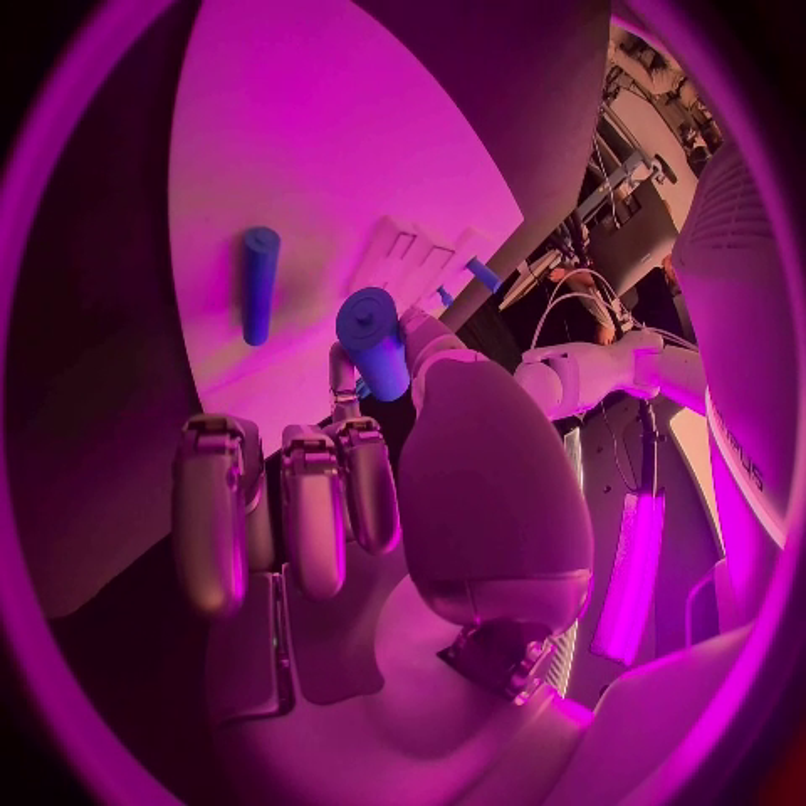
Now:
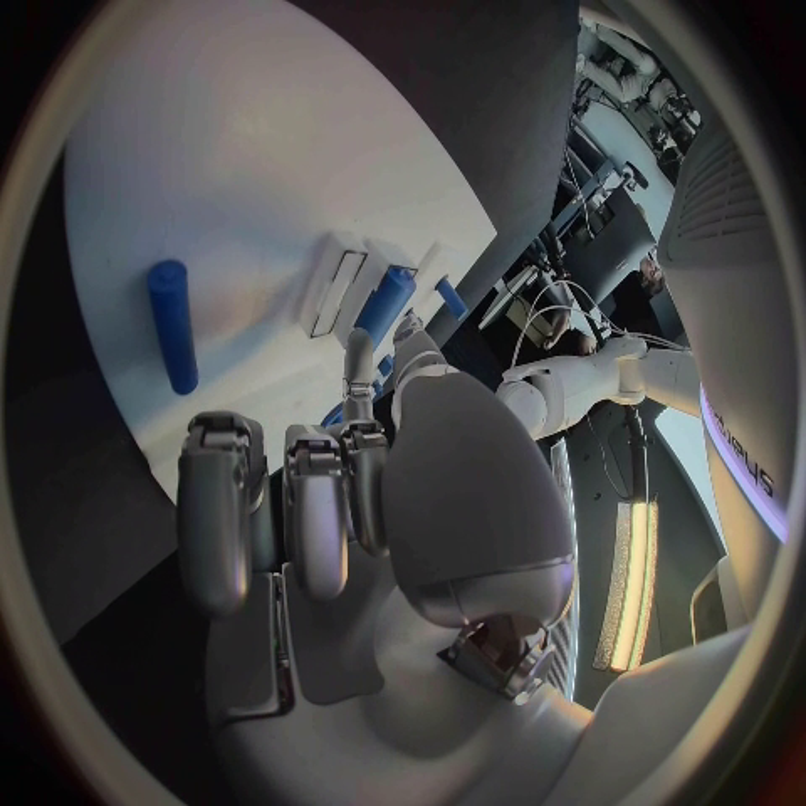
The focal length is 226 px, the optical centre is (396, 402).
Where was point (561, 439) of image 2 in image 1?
[576, 428]
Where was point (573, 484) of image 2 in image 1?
[584, 476]
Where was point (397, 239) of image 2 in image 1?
[437, 223]
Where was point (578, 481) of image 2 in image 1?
[590, 472]
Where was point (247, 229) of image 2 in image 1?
[325, 208]
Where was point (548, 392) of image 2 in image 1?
[564, 375]
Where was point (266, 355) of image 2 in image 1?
[319, 317]
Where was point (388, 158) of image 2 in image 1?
[439, 157]
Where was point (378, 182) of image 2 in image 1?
[429, 176]
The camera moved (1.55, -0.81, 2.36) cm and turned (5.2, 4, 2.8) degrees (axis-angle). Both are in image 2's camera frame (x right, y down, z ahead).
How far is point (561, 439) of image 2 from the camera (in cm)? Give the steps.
In image 1: (576, 428)
Lens distortion: too large to triangulate
Depth by eye ≈ 280.8 cm
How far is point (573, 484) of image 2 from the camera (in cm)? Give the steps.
In image 1: (584, 476)
Lens distortion: too large to triangulate
Depth by eye ≈ 210.2 cm
